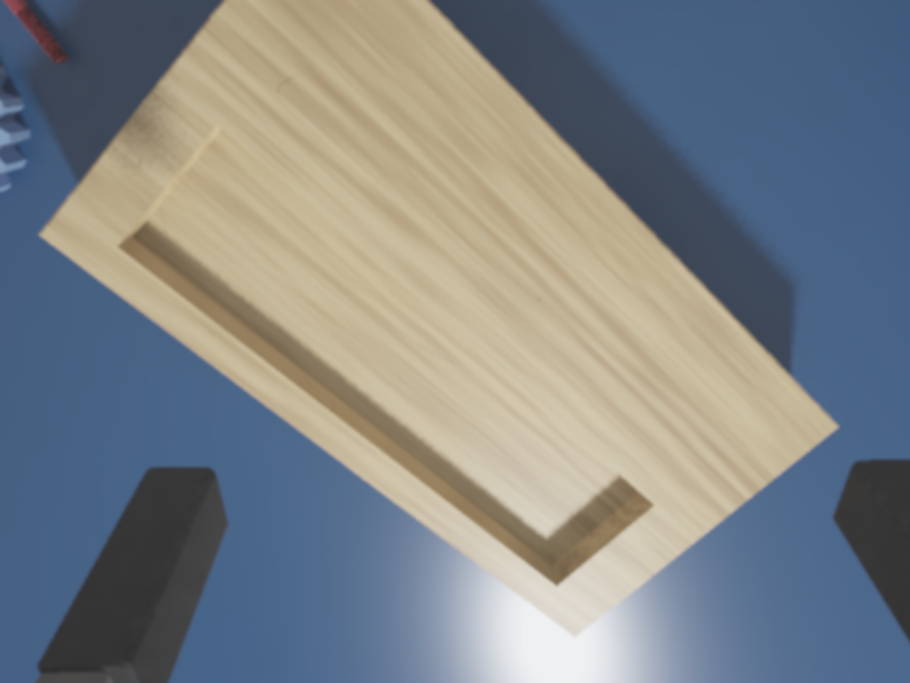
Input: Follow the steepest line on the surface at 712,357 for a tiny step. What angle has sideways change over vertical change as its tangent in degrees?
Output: 90 deg
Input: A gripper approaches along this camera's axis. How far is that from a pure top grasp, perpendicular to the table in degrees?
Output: 23 deg
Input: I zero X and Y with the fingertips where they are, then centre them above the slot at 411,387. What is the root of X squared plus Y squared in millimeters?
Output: 19 mm
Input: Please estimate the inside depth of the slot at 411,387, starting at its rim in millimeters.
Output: 7 mm
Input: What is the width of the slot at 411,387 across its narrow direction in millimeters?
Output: 30 mm
